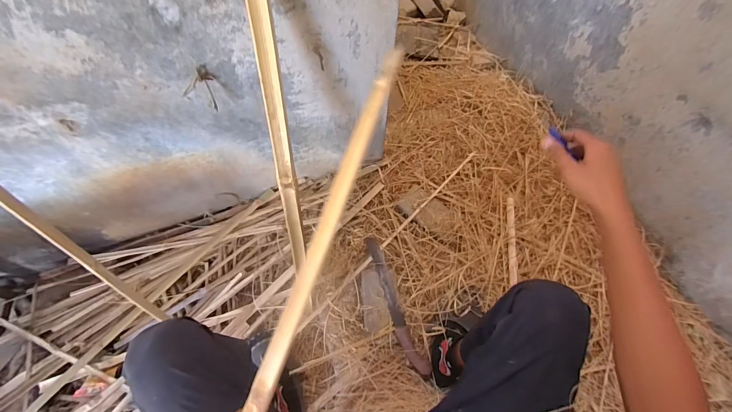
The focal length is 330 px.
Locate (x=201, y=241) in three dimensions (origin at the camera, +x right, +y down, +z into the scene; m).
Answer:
(-0.494, 0.106, 0.982)

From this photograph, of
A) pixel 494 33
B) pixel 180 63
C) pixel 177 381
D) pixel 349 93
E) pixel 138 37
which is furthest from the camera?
pixel 494 33

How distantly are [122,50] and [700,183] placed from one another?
134.2 centimetres

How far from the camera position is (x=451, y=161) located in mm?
1137

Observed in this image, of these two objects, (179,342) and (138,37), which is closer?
(179,342)

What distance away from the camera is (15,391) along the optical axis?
789 millimetres

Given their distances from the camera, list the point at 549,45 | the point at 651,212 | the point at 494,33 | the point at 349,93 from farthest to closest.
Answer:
the point at 494,33 > the point at 549,45 > the point at 651,212 > the point at 349,93

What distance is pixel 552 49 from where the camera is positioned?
45.38 inches

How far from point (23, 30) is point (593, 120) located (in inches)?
55.33

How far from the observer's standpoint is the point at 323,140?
96.0 cm

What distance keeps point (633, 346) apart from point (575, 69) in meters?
1.02

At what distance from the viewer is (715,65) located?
76.0cm

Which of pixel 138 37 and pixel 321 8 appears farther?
pixel 321 8

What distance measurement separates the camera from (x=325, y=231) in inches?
17.57

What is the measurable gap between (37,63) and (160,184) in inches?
15.29

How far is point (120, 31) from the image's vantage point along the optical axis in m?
0.55

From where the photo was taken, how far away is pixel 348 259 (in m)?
1.01

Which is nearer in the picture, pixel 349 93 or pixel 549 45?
pixel 349 93

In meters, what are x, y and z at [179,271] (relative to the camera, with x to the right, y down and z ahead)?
(-0.540, 0.188, 0.947)

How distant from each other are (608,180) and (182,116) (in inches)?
31.42

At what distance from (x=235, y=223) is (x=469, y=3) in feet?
4.62

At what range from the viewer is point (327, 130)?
36.58 inches

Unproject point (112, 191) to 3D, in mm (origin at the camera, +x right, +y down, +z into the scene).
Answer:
(-645, -36, 834)
